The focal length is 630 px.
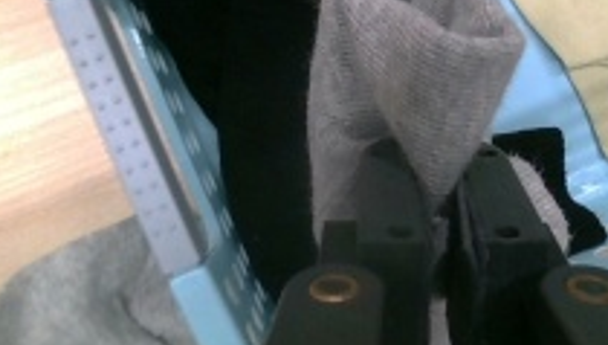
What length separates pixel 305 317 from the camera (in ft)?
0.222

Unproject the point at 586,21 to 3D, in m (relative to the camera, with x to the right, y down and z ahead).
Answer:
(0.121, -0.065, 0.255)

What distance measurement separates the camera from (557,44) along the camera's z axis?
0.256 meters

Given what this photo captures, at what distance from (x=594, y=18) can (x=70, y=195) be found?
22.6 cm

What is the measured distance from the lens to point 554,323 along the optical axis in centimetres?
6.7

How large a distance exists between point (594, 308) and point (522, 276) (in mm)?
11

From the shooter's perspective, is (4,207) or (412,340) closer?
(412,340)

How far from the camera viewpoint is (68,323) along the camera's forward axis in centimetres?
22.7

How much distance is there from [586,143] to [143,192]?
0.639 ft

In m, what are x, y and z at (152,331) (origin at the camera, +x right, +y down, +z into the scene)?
(-0.056, 0.060, 0.245)

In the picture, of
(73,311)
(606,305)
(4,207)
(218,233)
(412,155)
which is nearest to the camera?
(606,305)

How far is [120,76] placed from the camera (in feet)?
0.551

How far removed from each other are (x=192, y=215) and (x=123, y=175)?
0.021 metres

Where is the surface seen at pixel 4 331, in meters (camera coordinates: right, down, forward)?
(-0.101, 0.054, 0.225)

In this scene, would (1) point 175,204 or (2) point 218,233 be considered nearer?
(1) point 175,204

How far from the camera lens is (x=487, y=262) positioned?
0.076 meters

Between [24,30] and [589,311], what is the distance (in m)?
0.234

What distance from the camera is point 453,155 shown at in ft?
0.328

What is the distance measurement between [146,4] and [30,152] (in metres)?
0.078

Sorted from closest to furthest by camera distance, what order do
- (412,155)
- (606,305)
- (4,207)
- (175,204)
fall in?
(606,305) → (412,155) → (175,204) → (4,207)

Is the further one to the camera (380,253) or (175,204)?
(175,204)

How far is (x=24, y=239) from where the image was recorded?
0.250 meters

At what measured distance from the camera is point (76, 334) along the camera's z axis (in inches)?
8.99
